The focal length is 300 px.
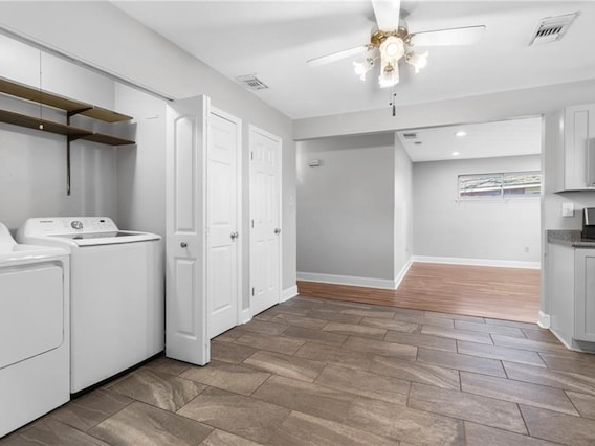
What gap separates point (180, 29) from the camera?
231 centimetres

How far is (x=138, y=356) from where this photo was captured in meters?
2.36

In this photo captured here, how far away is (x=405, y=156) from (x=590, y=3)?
14.4 ft

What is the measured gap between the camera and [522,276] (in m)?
5.71

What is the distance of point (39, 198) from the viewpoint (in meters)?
2.53

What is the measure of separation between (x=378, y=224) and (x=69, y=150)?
406 centimetres

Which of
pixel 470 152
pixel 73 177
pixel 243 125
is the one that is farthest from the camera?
pixel 470 152

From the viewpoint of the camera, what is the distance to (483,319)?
340 cm

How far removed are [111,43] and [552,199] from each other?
13.7ft

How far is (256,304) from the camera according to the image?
363 centimetres

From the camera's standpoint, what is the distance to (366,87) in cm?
326

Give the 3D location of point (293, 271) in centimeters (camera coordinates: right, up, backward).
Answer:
(-5, -73, -455)

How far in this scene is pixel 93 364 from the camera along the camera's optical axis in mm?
2057

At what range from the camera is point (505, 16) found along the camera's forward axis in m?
2.09

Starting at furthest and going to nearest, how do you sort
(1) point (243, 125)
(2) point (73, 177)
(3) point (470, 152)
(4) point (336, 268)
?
(3) point (470, 152)
(4) point (336, 268)
(1) point (243, 125)
(2) point (73, 177)

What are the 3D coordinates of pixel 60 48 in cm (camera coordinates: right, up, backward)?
(-136, 100, -178)

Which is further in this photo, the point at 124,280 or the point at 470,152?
the point at 470,152

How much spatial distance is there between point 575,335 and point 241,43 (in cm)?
376

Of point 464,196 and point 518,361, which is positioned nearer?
point 518,361

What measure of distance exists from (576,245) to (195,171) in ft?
10.7

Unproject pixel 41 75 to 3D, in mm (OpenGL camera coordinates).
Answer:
(-2077, 1196, -2510)

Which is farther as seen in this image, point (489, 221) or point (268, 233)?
point (489, 221)

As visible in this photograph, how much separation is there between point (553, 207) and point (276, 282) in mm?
3269
